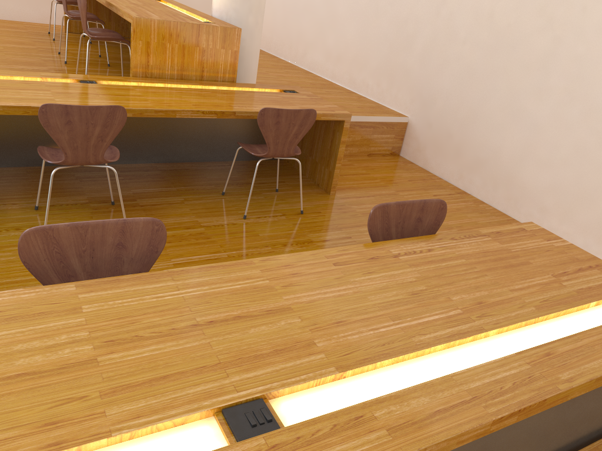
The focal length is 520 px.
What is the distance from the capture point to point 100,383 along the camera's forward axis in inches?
41.0

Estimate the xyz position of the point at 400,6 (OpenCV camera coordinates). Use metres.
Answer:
(0.92, -2.04, 4.84)

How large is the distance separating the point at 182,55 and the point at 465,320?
2876 millimetres

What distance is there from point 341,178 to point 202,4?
423 centimetres

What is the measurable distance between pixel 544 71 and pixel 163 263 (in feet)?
9.54

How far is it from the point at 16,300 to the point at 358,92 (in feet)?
15.5

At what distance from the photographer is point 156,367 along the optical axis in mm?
1105

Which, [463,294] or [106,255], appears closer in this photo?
[106,255]

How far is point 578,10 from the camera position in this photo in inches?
134

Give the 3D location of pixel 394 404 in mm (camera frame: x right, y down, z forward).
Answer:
(202, 385, 1121)

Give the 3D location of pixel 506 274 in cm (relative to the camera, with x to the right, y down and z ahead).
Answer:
(69, 17, 176)

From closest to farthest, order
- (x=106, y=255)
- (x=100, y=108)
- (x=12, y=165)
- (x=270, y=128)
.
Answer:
(x=106, y=255) → (x=100, y=108) → (x=270, y=128) → (x=12, y=165)

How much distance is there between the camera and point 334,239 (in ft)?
10.3

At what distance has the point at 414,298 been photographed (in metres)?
1.53

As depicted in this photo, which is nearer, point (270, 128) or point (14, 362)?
point (14, 362)

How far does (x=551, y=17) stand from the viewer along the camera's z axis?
357 centimetres

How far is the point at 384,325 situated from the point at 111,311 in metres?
0.69

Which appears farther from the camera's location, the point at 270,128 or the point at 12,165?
the point at 12,165

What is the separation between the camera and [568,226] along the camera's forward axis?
11.8ft

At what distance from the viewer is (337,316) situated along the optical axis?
1.38 metres

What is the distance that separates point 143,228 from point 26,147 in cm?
228

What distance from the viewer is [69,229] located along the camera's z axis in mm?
1414

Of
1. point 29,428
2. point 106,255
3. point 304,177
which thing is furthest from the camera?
point 304,177
